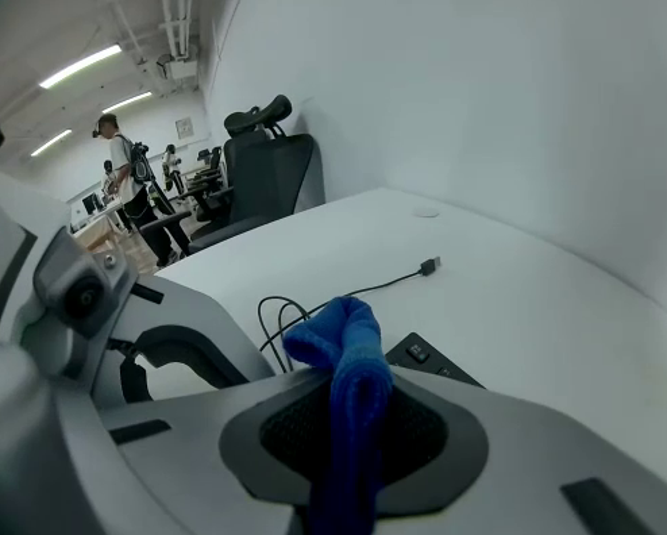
1. How far is the point at (243, 124) located from the blue cloth at (346, 377)? No need to be exact.
101 centimetres
2. For this image, is the camera closer to the point at (385, 139) or not, when compared with the blue cloth at (346, 377)?
no
3. I need to know: is the point at (496, 96) nearer the camera than the point at (216, 226) is?
yes
4. For this image, determine the depth of the point at (485, 357). No need to be exact.
14 centimetres
5. From this vantage point, how far off is the point at (481, 326)? No need to be exact.
17 centimetres
6. i need the depth for the point at (243, 124)
No need to be exact.
74 centimetres
7. What's the depth to the point at (215, 241)? No need to be exact.
49 centimetres
